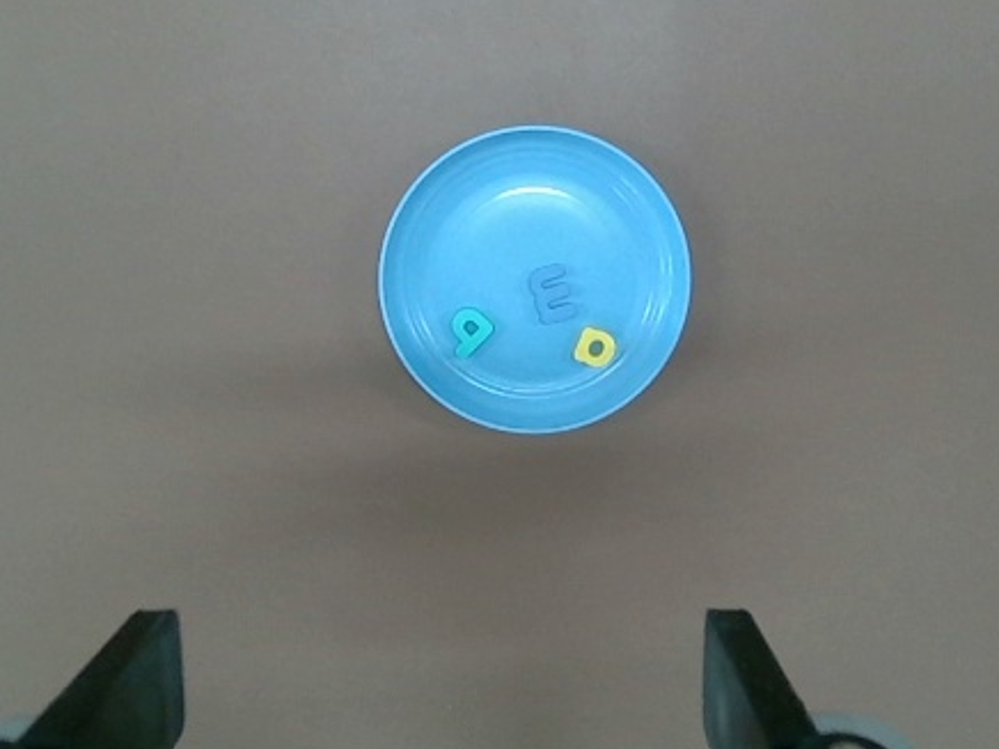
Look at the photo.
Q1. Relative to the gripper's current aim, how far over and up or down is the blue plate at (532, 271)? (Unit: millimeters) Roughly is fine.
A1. Translate 29 millimetres right and 40 millimetres up.

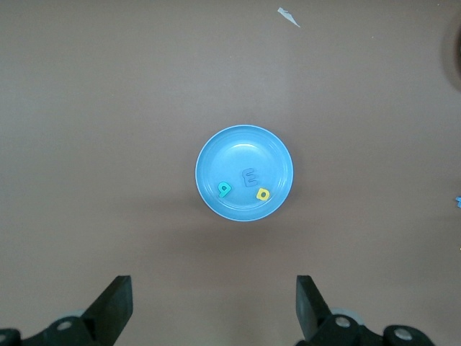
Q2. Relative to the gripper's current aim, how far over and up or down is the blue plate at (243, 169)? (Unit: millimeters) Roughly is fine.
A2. Translate 32 millimetres right and 40 millimetres up.

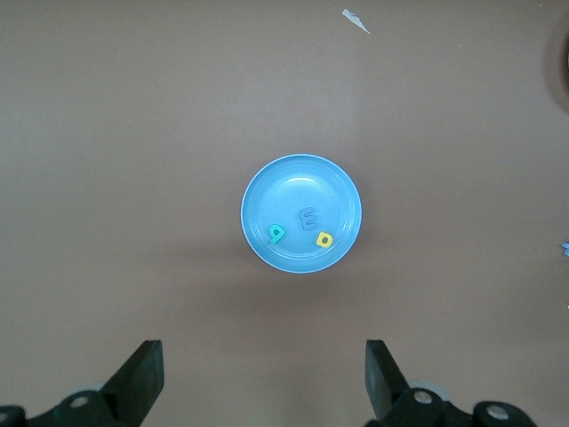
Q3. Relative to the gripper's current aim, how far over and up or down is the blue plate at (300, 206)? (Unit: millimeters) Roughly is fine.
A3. Translate 32 millimetres right and 43 millimetres up.

